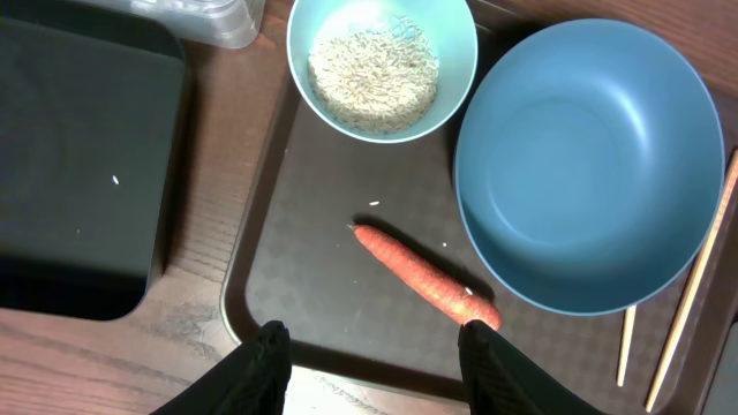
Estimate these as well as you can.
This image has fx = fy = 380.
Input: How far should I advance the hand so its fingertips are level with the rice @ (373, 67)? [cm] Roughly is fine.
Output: 21 cm
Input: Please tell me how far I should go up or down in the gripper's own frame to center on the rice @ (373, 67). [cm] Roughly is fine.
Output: 5 cm up
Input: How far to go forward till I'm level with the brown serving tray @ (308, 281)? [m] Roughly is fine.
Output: 0.16 m
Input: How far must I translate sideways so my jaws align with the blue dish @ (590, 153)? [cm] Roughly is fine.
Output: 18 cm to the right
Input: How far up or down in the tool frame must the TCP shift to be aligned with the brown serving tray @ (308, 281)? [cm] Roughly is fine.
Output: 10 cm down
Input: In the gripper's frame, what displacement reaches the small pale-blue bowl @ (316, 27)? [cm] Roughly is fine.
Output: 4 cm to the left / 7 cm up / 21 cm forward
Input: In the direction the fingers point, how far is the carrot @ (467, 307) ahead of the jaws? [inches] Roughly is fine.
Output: 6 in
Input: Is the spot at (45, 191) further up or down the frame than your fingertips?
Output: up
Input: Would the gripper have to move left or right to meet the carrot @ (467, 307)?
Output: right
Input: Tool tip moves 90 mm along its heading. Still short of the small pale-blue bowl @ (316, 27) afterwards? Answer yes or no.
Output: yes
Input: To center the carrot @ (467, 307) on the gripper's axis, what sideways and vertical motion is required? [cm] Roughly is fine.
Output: 7 cm to the right / 11 cm down
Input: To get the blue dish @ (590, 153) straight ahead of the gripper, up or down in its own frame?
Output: down
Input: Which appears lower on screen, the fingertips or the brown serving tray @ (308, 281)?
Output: the fingertips
